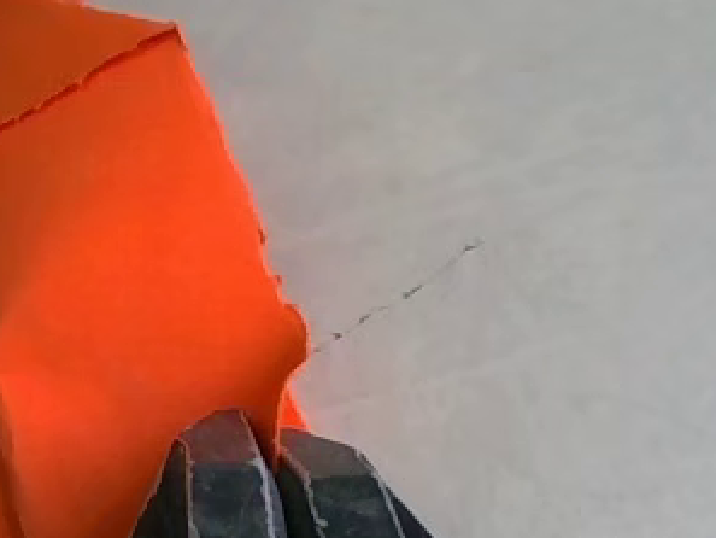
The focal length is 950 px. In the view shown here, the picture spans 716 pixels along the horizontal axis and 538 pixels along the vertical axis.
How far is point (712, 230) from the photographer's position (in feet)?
0.45

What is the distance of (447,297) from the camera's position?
130 millimetres

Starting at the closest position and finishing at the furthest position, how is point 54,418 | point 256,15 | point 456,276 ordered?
point 54,418 < point 456,276 < point 256,15

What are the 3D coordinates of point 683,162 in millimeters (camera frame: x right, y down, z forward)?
(46, -15, 146)

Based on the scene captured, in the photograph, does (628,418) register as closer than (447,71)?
Yes

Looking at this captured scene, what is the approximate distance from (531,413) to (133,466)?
5.0 centimetres

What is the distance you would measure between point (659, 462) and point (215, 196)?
63 millimetres

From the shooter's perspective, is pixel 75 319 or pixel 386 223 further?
pixel 386 223

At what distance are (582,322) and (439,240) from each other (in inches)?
0.87

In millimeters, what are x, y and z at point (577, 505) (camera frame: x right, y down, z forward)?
(25, 27, 112)

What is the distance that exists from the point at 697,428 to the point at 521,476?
0.87 inches

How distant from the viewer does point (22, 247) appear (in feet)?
0.39

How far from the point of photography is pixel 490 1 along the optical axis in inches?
6.61

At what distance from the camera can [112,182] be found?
0.404 feet

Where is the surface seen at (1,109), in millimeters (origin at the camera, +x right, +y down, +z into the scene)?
(-51, -23, 132)

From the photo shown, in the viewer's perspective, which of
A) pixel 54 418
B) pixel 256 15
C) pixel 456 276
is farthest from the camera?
pixel 256 15

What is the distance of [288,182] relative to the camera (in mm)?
140

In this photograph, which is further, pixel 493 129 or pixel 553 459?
pixel 493 129

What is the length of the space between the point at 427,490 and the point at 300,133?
0.06 metres

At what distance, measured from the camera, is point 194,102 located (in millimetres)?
130

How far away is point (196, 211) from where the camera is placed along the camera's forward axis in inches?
4.79

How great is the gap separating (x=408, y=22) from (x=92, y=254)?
0.07 metres

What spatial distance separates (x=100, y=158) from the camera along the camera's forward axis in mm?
125
